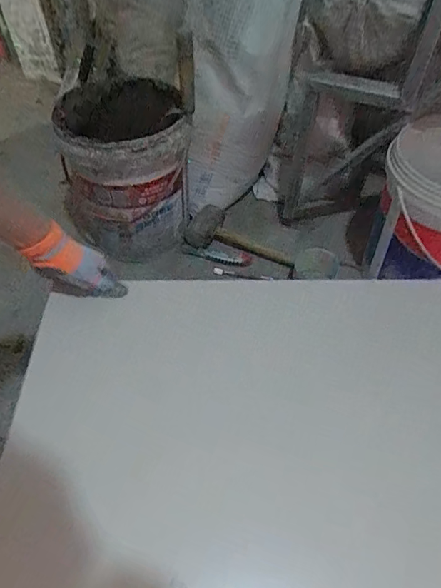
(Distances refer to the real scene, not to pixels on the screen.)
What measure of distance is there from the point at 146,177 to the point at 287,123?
1.279 feet

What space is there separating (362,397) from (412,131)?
534mm

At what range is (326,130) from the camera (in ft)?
3.26

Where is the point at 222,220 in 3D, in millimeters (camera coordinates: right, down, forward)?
(5, -189, 1117)

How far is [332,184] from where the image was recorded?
111.0 cm

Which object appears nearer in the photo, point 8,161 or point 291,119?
point 291,119

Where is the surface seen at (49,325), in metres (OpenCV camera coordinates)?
(-0.278, 0.052, 0.710)

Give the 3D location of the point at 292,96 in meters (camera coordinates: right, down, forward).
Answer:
(0.159, -0.436, 0.965)

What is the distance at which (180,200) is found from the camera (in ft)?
3.52

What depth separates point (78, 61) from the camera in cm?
136.9

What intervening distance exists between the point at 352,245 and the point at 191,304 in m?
0.62

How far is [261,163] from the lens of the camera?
1168 millimetres

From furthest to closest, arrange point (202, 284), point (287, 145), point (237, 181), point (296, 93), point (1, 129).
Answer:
point (1, 129) > point (237, 181) > point (287, 145) > point (296, 93) > point (202, 284)

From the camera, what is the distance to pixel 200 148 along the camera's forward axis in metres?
1.12

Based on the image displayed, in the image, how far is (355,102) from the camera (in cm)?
82.4

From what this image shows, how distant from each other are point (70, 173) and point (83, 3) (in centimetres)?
60.8

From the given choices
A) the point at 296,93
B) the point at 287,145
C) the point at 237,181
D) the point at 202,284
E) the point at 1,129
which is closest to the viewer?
the point at 202,284

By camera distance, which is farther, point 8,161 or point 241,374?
point 8,161

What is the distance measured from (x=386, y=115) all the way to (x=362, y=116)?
82 millimetres

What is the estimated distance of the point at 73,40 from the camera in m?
1.34

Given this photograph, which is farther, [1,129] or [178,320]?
[1,129]

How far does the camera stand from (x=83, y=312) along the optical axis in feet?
2.32

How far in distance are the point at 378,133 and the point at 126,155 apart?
515mm
